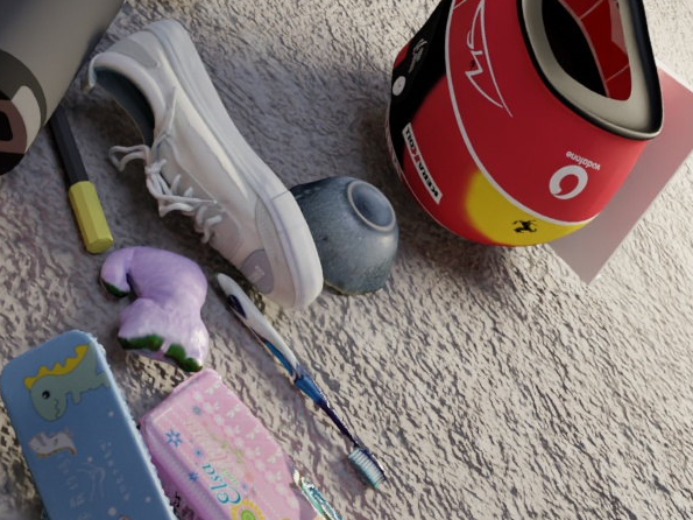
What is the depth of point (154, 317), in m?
0.695
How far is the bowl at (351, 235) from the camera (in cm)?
87.4
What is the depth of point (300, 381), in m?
0.751
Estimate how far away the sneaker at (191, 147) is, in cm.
78.6
